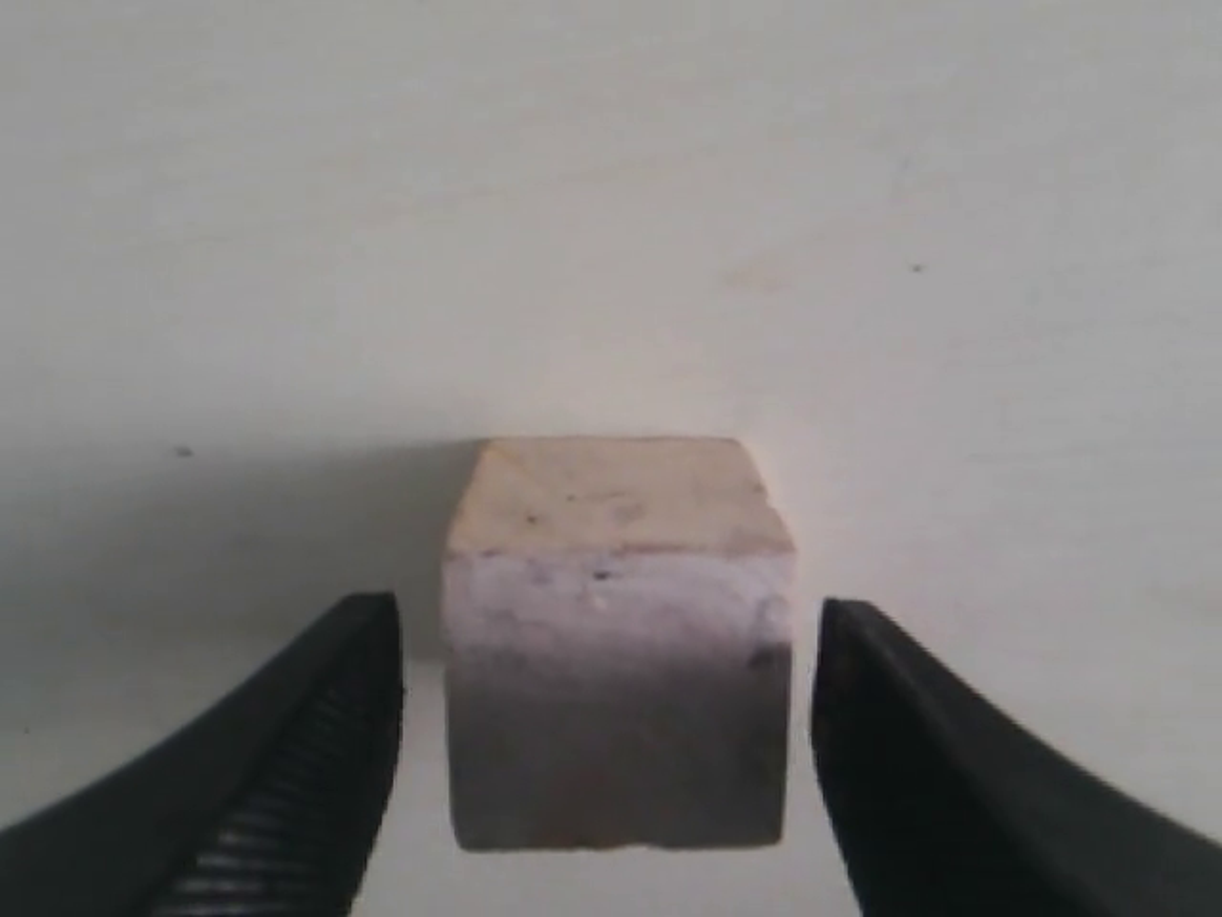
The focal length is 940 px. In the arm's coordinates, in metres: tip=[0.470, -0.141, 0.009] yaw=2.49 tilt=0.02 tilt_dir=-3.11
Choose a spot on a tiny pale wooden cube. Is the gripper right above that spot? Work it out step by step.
Tiny pale wooden cube: pixel (623, 640)
Going straight down, the gripper lands at: (620, 666)
Offset right in the image ≈ 0.000 m
Offset up in the image ≈ 0.011 m
Image right, in the arm's axes = (cos(yaw), sin(yaw)) = (cos(2.49), sin(2.49)) = (-0.795, 0.606)
Image up, in the arm's axes = (-sin(yaw), cos(yaw)) = (-0.606, -0.795)
Move = offset right × image right + offset up × image up = 0.000 × (-0.795, 0.606) + 0.011 × (-0.606, -0.795) = (-0.007, -0.009) m
Target = tip + move = (0.470, -0.141) + (-0.007, -0.009) = (0.463, -0.150) m
Length of the move = √((-0.007)² + (-0.009)²) = 0.011 m
Lined up (within 0.02 m)? 0.011 < 0.02, so yes
